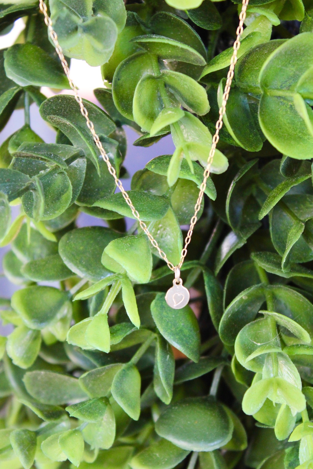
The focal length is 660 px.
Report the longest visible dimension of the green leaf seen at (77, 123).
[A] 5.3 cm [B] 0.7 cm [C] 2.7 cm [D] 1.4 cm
[C] 2.7 cm
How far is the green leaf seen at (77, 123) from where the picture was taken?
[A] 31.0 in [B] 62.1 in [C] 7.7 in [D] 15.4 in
[C] 7.7 in
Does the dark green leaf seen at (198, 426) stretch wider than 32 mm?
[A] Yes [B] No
[B] No
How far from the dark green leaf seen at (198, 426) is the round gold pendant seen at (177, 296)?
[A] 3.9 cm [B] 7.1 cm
[A] 3.9 cm
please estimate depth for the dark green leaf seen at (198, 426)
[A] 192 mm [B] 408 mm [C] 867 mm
[A] 192 mm
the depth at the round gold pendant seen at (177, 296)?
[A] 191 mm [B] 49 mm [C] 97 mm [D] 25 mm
[A] 191 mm
